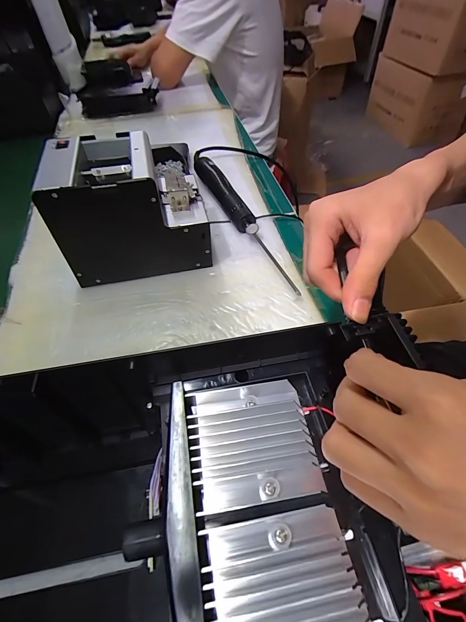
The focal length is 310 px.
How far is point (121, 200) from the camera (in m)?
0.350
